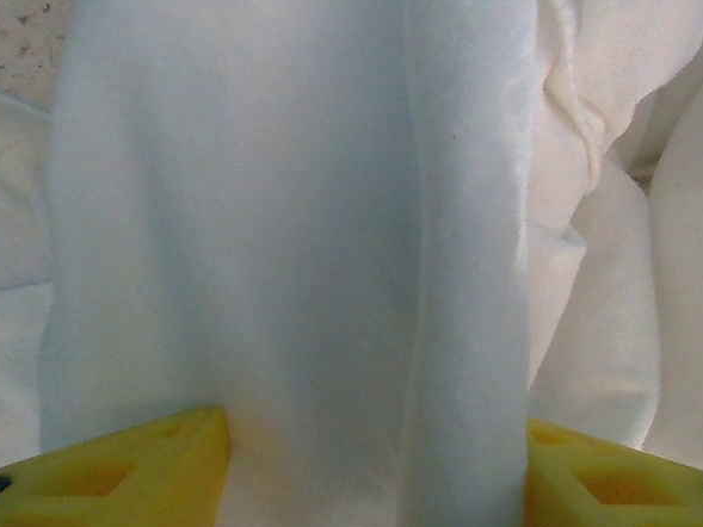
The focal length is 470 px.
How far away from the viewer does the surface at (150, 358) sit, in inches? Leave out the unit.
3.5
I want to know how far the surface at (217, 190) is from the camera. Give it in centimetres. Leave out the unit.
8.4
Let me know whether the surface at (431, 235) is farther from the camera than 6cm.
yes
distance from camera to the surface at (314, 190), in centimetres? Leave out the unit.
8.3
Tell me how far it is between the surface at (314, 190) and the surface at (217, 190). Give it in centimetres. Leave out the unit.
1.8
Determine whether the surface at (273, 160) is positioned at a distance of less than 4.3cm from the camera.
no
